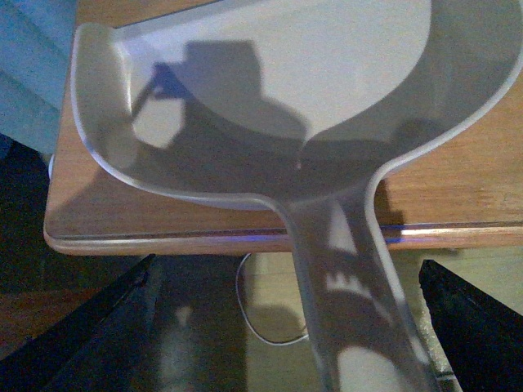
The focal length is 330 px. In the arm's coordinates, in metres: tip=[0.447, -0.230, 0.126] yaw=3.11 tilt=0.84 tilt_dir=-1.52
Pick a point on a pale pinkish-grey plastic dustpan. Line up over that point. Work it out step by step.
Pale pinkish-grey plastic dustpan: pixel (246, 73)
Going straight down, the gripper lands at: (290, 270)
Offset right in the picture ≈ -0.026 m
Offset up in the picture ≈ 0.128 m
Picture right, in the arm's axes = (cos(yaw), sin(yaw)) = (cos(3.11), sin(3.11)) = (-1.000, 0.032)
Picture up, in the arm's axes = (-sin(yaw), cos(yaw)) = (-0.032, -1.000)
Move = offset right × picture right + offset up × picture up = -0.026 × (-1.000, 0.032) + 0.128 × (-0.032, -1.000) = (0.022, -0.129) m
New position = tip + move = (0.447, -0.230) + (0.022, -0.129) = (0.469, -0.359) m
Distance to move = √(0.022² + (-0.129)²) = 0.131 m
Lined up before the move (within 0.02 m)? 0.131 ≥ 0.02, so no
